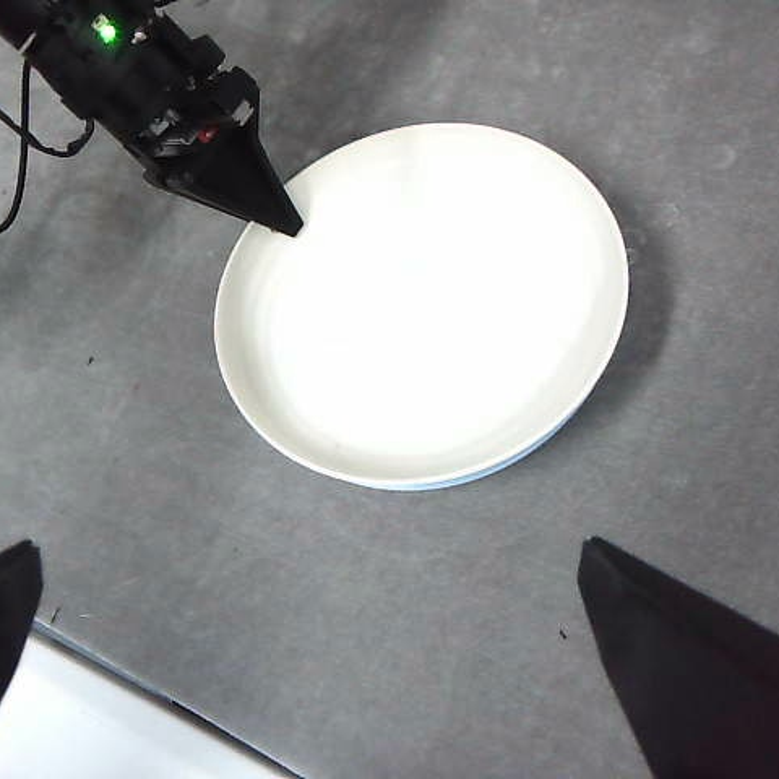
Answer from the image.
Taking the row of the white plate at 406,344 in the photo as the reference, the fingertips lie below it.
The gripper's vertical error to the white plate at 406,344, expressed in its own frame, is 0.048 meters down.
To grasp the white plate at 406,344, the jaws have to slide right.
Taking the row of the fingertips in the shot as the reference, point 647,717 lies below it.
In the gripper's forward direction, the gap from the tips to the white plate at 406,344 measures 0.269 meters.
